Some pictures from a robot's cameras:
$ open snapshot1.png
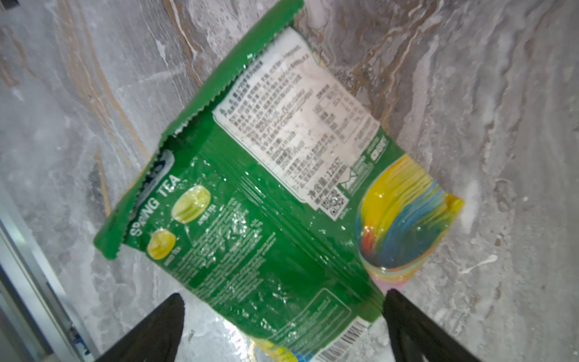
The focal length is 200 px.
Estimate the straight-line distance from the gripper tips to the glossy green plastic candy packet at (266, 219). 3.8 centimetres
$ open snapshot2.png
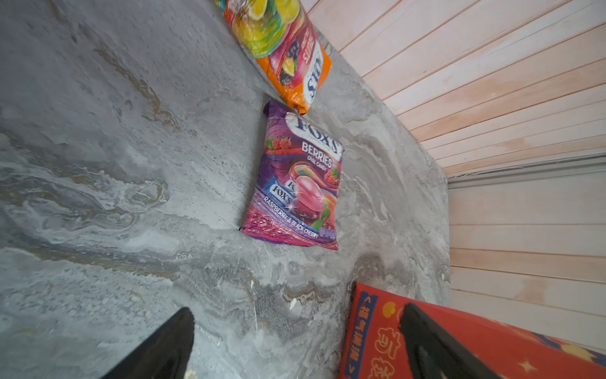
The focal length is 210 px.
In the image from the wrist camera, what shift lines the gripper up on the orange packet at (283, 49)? 1.1 centimetres to the left, then 11.5 centimetres up
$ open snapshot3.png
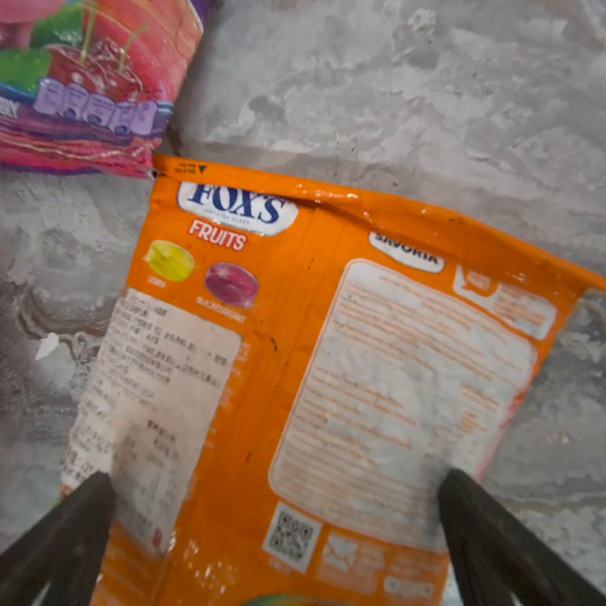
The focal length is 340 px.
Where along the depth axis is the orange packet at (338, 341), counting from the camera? 9.0 centimetres
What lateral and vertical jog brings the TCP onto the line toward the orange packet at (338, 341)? 1.8 centimetres to the right, then 3.7 centimetres up
